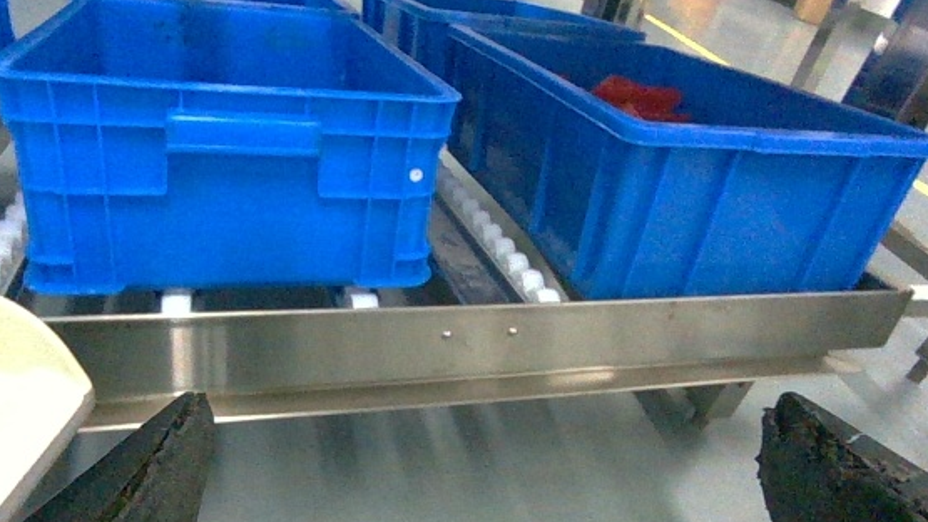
Please report the left/right offset of the large blue crate near (243, 144) from the gripper.
Estimate: 12.9 cm to the left.
How far forward is the large blue crate near (243, 144), measured from the fingertips along where the gripper points?
Still 36.8 cm.
